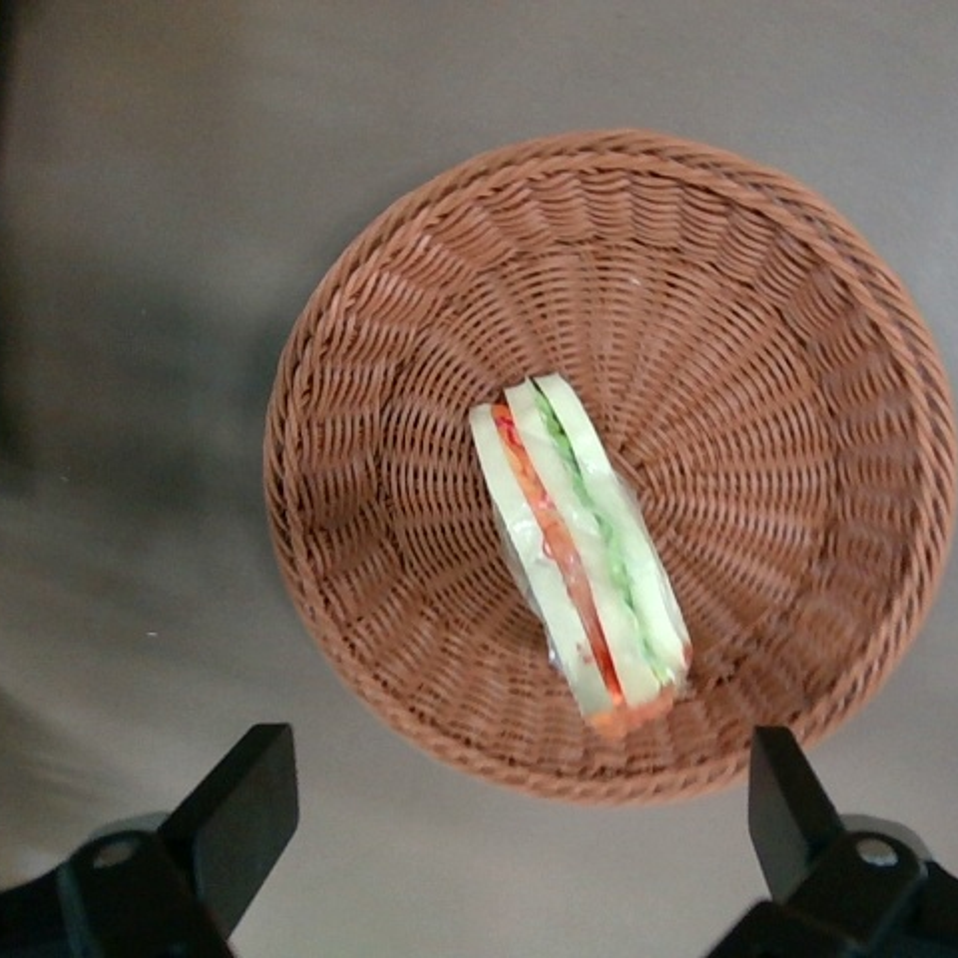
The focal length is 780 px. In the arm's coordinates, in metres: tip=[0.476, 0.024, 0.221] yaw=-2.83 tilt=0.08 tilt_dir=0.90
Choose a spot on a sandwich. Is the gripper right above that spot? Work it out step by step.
Sandwich: pixel (581, 569)
Going straight down, the gripper lands at: (576, 550)
Error right in the image ≈ 0.002 m
Error up in the image ≈ -0.007 m
Image right, in the arm's axes = (cos(yaw), sin(yaw)) = (cos(-2.83), sin(-2.83)) = (-0.952, -0.307)
Image up, in the arm's axes = (-sin(yaw), cos(yaw)) = (0.307, -0.952)
Move = error right × image right + error up × image up = 0.002 × (-0.952, -0.307) + (-0.007) × (0.307, -0.952) = (-0.004, 0.006) m
New position = tip + move = (0.476, 0.024) + (-0.004, 0.006) = (0.472, 0.030) m
Length of the move = √((-0.004)² + 0.006²) = 0.007 m
Lined up (within 0.02 m)? 0.007 < 0.02, so yes
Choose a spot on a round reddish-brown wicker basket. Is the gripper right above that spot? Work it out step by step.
Round reddish-brown wicker basket: pixel (781, 338)
Going straight down, the gripper lands at: (576, 550)
Error right in the image ≈ 0.088 m
Error up in the image ≈ 0.078 m
Image right, in the arm's axes = (cos(yaw), sin(yaw)) = (cos(-2.83), sin(-2.83)) = (-0.952, -0.307)
Image up, in the arm's axes = (-sin(yaw), cos(yaw)) = (0.307, -0.952)
Move = error right × image right + error up × image up = 0.088 × (-0.952, -0.307) + 0.078 × (0.307, -0.952) = (-0.060, -0.101) m
New position = tip + move = (0.476, 0.024) + (-0.060, -0.101) = (0.416, -0.077) m
Length of the move = √((-0.060)² + (-0.101)²) = 0.117 m
Lined up (within 0.02 m)? 0.117 ≥ 0.02, so no
